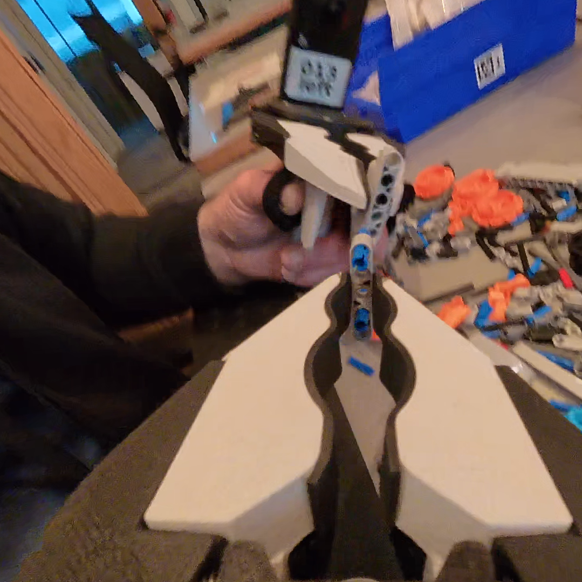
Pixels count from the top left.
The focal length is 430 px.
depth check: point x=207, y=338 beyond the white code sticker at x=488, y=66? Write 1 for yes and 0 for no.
0
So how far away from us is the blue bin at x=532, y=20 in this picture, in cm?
49.3 cm.
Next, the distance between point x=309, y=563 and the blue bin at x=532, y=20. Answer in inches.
23.7 in.
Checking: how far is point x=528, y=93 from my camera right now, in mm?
483 mm.
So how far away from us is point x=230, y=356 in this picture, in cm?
9.8 cm.
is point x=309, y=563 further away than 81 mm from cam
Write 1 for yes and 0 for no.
1
